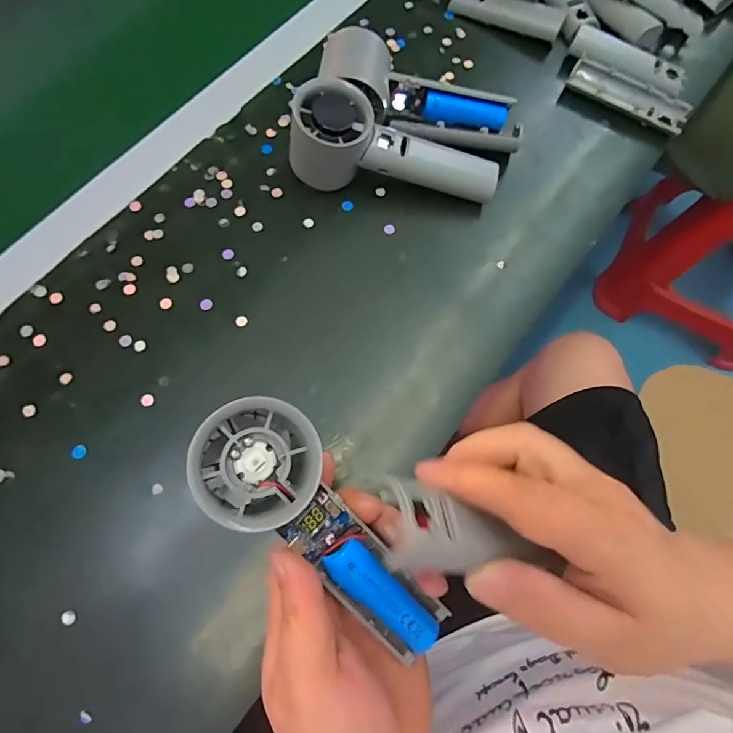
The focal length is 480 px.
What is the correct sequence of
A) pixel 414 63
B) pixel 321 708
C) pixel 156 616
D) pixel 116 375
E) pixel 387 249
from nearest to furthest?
pixel 321 708, pixel 156 616, pixel 116 375, pixel 387 249, pixel 414 63

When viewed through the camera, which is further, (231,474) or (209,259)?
(209,259)

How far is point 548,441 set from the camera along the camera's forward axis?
0.207 metres

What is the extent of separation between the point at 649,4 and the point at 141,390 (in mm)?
549

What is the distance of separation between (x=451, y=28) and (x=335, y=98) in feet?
0.635

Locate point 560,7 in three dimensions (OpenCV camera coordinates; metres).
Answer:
(0.181, -0.336, 0.450)

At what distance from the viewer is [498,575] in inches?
7.52

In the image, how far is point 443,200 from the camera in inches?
15.25

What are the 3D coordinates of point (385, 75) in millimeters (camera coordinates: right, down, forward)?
(14, -224, 371)

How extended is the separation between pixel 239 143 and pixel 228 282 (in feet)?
0.427

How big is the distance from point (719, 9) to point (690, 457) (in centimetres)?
56.9

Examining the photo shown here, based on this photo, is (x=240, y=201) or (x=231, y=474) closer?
(x=231, y=474)

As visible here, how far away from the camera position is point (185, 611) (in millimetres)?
306

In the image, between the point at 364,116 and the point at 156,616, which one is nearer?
the point at 156,616

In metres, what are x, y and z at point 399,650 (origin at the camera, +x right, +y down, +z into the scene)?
(0.016, 0.140, 0.236)

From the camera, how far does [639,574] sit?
0.186 m

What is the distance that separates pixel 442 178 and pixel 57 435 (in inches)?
12.88

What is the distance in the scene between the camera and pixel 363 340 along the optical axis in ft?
1.186

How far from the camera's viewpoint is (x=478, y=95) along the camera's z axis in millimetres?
384

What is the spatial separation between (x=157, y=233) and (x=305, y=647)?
0.307 m

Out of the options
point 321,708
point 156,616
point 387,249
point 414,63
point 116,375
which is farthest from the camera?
point 414,63

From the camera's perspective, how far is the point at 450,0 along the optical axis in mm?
457

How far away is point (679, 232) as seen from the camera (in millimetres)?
1089
